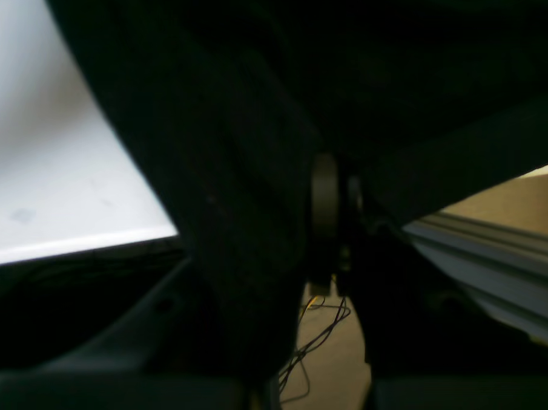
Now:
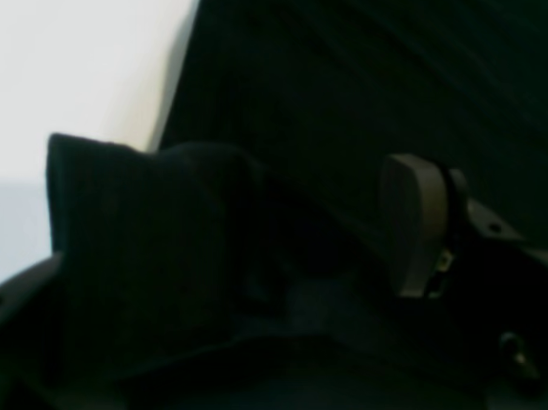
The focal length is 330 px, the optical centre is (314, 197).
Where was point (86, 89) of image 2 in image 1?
out of view
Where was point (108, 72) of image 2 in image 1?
out of view
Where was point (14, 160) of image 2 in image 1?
out of view
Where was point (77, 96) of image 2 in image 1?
out of view
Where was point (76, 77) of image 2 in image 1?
out of view
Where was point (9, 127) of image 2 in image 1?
out of view
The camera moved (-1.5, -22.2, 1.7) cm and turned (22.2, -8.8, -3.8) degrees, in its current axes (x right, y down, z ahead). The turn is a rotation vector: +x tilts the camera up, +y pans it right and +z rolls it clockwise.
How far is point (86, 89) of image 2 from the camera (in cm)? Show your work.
In image 1: out of view, so can't triangulate
Depth by eye ≈ 13.8 cm
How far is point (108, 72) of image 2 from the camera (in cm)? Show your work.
In image 1: out of view, so can't triangulate
Depth by eye ≈ 14.2 cm
